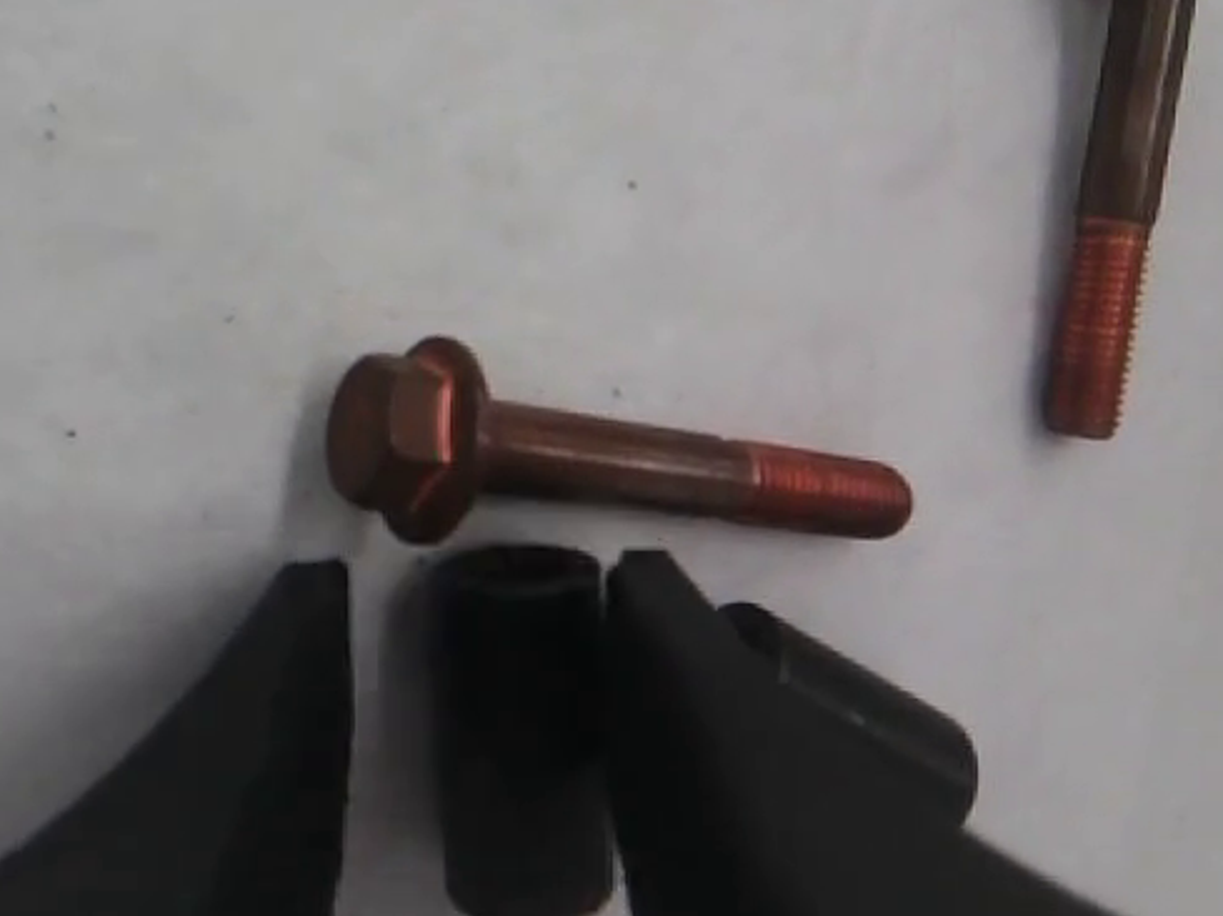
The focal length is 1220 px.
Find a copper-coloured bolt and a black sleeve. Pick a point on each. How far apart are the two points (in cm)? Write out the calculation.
Copper-coloured bolt: pixel (621, 464), depth ≈ 12.9 cm
Black sleeve: pixel (521, 732), depth ≈ 11.5 cm
Offset across the image ≈ 2.6 cm
Depth offset = 12.9 - 11.5 = 1.4 cm
Distance = sqrt(offset across the image^2 + depth offset^2) = sqrt(2.6^2 + 1.4^2) = 3.0 cm
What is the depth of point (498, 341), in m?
0.133
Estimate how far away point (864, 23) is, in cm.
15.1
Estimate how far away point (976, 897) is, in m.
0.066
